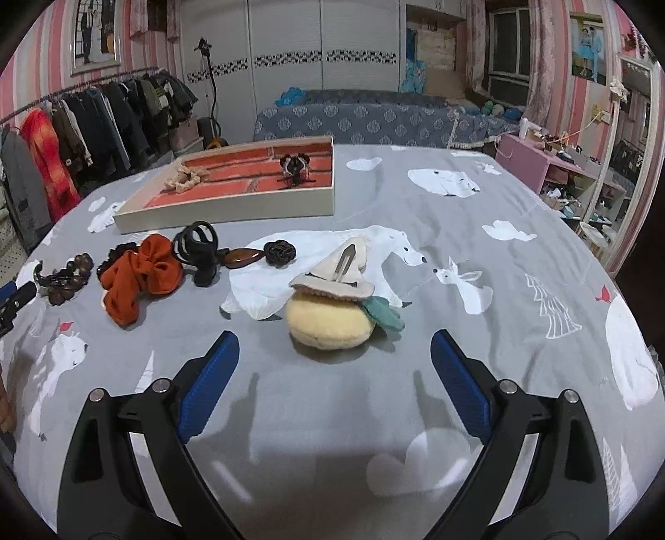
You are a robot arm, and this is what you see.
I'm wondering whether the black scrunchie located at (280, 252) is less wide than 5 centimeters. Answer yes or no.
Yes
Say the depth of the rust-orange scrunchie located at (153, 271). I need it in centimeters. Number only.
18.6
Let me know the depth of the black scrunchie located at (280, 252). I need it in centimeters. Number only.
22.3
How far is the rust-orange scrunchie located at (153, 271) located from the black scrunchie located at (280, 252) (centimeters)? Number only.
11.9
